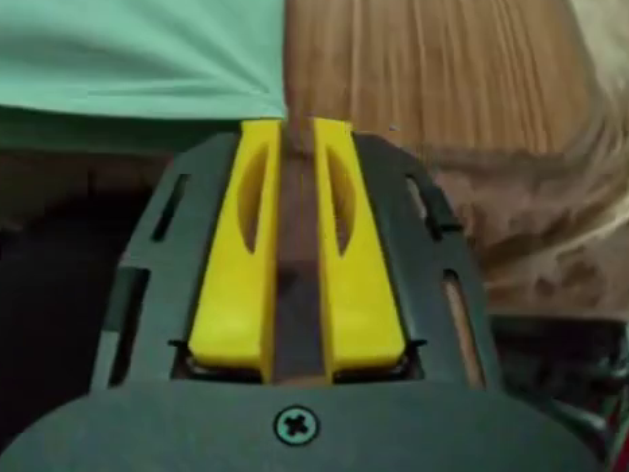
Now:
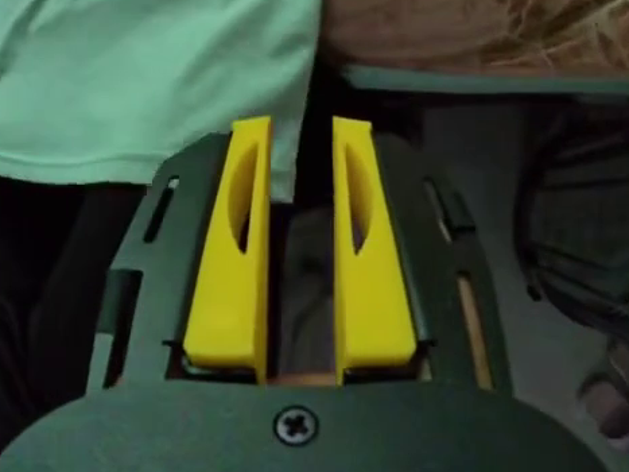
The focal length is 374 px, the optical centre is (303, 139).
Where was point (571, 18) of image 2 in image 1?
[513, 252]
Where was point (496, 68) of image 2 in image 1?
hidden
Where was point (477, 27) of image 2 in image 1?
hidden
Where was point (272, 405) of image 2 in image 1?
on the gripper
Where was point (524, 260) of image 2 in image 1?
hidden
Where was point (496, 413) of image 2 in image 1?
on the gripper
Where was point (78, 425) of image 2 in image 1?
on the gripper
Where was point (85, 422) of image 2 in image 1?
on the gripper
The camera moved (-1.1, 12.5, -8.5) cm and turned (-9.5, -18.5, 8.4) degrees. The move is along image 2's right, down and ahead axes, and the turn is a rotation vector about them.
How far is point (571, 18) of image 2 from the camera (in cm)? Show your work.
Match in image 1: (513, 252)
Lens distortion: too large to triangulate
Estimated depth ~ 26.9 cm
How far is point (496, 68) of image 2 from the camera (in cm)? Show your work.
Match in image 1: hidden, so can't triangulate
Estimated depth ~ 32.5 cm
